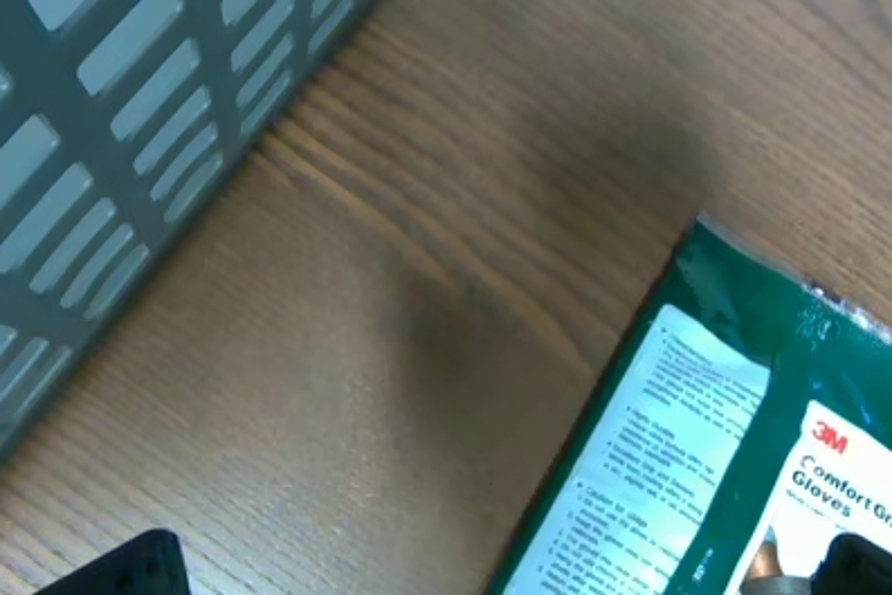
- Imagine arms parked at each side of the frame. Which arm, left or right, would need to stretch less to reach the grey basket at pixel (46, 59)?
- Left
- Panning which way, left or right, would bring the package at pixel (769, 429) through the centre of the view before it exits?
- Right
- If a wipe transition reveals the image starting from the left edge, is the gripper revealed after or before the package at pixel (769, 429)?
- Before
